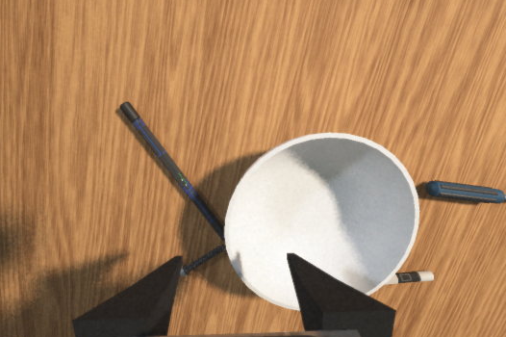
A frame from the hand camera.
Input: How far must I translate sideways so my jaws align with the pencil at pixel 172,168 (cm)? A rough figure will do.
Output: 5 to the left
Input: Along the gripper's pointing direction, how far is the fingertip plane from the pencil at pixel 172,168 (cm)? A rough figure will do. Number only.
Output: 5
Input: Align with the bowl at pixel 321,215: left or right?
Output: right
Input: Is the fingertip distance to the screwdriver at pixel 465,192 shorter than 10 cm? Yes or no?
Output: No.
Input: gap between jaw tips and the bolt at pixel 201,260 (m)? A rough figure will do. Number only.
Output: 0.08
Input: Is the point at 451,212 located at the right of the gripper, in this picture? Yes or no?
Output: Yes.
